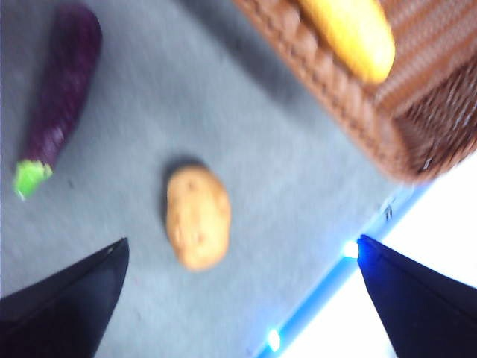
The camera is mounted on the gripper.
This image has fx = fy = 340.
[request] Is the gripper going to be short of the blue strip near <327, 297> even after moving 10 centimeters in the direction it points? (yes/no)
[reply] Yes.
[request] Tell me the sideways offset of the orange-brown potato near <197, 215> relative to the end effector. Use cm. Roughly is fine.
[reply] 4 centimeters to the left.
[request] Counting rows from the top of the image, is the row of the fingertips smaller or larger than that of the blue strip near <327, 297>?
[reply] Smaller.
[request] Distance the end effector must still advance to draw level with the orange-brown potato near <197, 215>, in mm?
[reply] Approximately 146 millimeters.
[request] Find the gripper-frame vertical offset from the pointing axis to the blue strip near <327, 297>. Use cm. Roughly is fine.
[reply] 19 centimeters down.
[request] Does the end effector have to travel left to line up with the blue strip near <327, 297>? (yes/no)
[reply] No.
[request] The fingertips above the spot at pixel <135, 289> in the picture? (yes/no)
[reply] Yes.
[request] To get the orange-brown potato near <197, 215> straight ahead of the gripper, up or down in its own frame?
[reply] Down.
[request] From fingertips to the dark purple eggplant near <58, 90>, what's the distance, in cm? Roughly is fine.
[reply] Approximately 24 centimeters.
